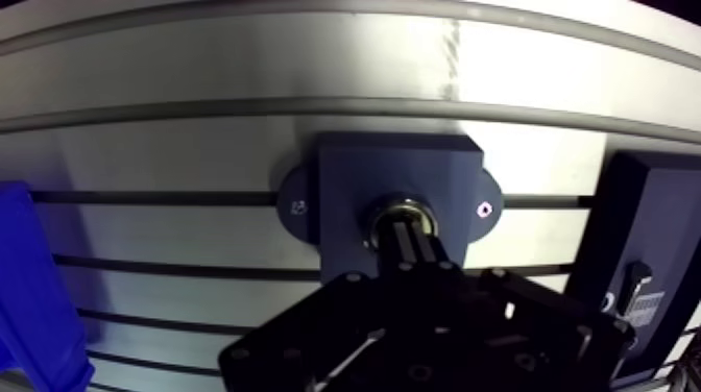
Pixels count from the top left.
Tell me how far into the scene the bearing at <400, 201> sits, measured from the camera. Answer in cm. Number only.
18
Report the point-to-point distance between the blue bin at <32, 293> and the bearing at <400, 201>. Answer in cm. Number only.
24
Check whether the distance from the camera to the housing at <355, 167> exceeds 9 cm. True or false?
true
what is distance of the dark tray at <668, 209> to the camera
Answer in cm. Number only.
21
